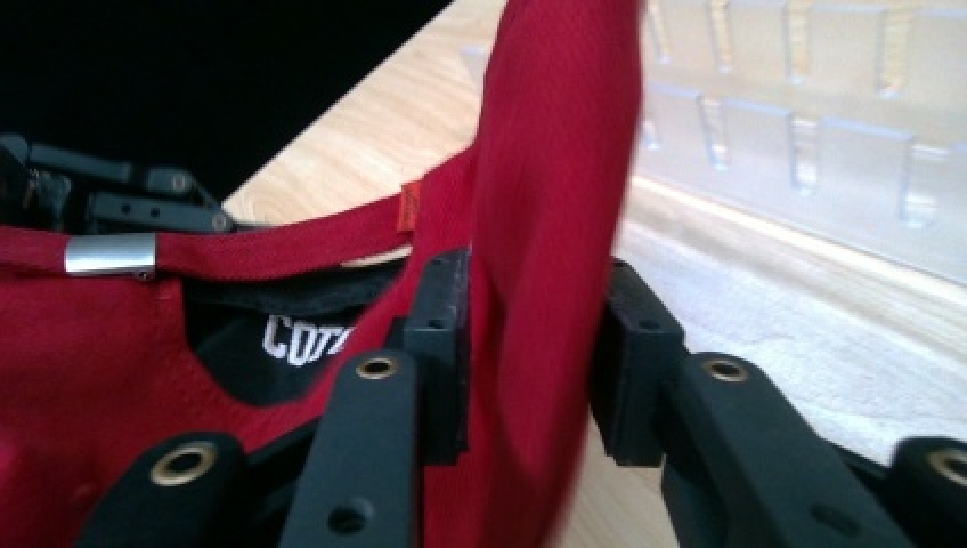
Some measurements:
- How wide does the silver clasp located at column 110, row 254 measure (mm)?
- 13 millimetres
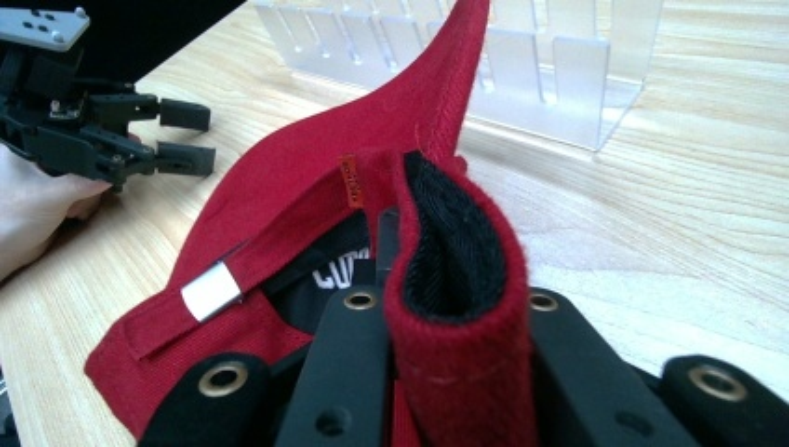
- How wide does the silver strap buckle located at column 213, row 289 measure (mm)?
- 29 millimetres
